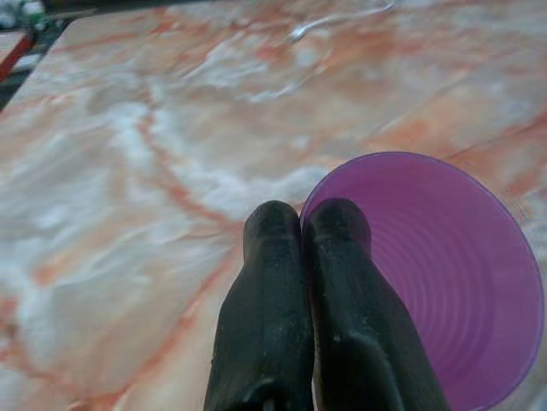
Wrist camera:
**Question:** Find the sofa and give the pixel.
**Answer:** This photo doesn't show any sofa.

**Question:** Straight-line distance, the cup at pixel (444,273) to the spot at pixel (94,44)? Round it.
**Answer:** 0.61 m

